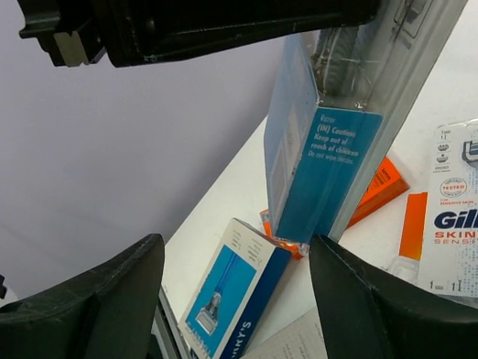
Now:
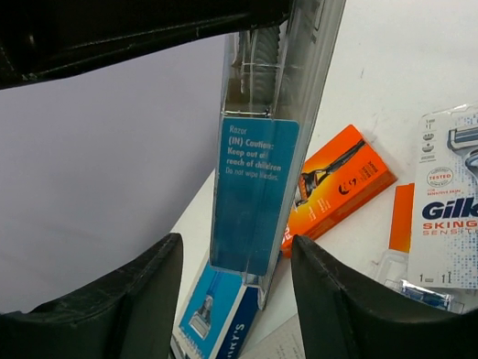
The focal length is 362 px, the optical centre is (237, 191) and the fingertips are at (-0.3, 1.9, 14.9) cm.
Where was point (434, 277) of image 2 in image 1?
[444, 284]
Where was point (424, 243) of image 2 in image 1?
[435, 251]
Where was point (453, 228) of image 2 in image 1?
[465, 238]
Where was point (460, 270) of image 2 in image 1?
[470, 279]
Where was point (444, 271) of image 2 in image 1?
[454, 279]
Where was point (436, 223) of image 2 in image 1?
[448, 232]
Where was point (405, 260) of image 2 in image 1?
[415, 267]
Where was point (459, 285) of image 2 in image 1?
[468, 293]
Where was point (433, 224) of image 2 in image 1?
[445, 233]
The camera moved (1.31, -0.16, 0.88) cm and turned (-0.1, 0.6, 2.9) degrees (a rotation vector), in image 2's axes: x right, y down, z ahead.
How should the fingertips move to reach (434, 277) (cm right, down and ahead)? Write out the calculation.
Match in image 1: (444, 284)
Lens distortion: small
Corrected for the turn = (444, 284) rotated by (0.1, -0.6, -2.9) degrees = (443, 272)
Parallax in x = 443 - 434 = 9 px, too small to triangulate
Estimated depth: about 29.7 cm
Right of the camera: about 16.4 cm
Down from the camera: about 7.1 cm
From the fingertips = (right, down, depth) - fingertips = (16.4, 7.1, 29.7) - (-0.3, 1.9, 14.9) = (16.7, 5.2, 14.8) cm
Between the fingers? no
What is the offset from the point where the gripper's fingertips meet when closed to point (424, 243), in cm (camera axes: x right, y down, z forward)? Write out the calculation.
Match in image 1: (435, 251)
Lens distortion: small
Corrected for the turn = (435, 251) rotated by (0.1, -0.6, -2.9) degrees = (433, 240)
Parallax in x = 433 - 424 = 9 px, too small to triangulate
Estimated depth: about 32.0 cm
Right of the camera: about 16.7 cm
Down from the camera: about 4.7 cm
From the fingertips = (right, down, depth) - fingertips = (16.7, 4.7, 32.0) - (-0.3, 1.9, 14.9) = (17.0, 2.8, 17.1) cm
Between the fingers? no
